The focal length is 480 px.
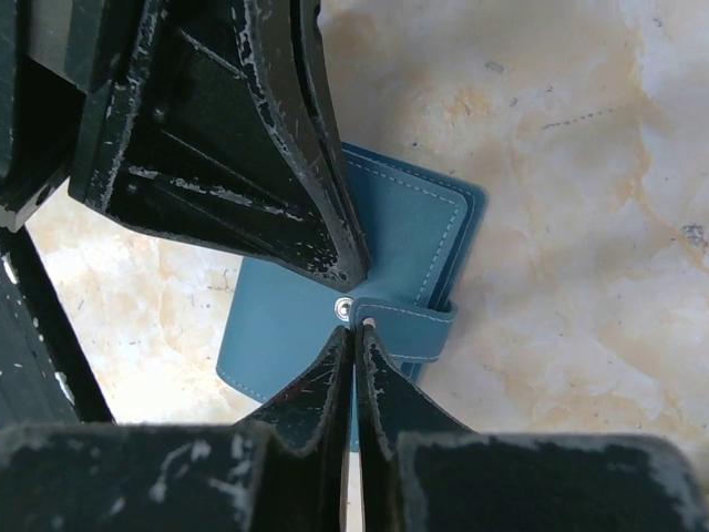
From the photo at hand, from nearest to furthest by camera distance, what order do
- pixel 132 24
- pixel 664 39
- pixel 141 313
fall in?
pixel 132 24 < pixel 664 39 < pixel 141 313

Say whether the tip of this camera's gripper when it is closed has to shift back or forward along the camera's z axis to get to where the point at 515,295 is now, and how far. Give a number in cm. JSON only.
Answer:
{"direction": "forward", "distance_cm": 2.5}

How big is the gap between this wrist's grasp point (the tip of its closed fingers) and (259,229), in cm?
4.3

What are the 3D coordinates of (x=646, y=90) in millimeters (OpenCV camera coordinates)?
(93, -56, 148)

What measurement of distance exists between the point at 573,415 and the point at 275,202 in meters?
0.136

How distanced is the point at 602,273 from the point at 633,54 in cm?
7.1

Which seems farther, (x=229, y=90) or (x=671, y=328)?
(x=671, y=328)

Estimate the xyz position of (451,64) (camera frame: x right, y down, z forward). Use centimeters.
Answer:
(3.3, -6.9, 16.3)

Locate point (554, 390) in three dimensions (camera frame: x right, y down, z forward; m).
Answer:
(0.076, 0.047, 0.178)

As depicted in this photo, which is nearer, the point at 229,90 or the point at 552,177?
the point at 229,90

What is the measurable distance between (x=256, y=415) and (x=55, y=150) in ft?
0.278

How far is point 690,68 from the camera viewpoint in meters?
0.144

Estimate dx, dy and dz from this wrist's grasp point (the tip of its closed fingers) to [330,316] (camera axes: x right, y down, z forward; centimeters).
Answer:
(-0.9, -0.3, 3.0)

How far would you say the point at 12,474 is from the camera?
32mm

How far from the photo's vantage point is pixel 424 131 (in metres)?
0.170

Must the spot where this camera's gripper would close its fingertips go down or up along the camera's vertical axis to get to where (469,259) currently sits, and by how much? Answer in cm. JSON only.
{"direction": "up", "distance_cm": 2.4}

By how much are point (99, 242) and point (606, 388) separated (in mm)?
221

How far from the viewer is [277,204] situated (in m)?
0.135

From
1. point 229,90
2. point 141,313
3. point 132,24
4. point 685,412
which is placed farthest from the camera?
point 141,313

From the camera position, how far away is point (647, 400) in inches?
6.67

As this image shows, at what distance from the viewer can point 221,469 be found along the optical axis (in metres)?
0.032

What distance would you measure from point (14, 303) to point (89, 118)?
183 millimetres

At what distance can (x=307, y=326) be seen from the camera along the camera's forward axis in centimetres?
18.3

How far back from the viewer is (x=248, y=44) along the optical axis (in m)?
0.089

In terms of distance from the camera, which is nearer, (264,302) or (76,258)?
(264,302)

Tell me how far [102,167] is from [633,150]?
6.16 inches

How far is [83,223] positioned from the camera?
0.220 meters
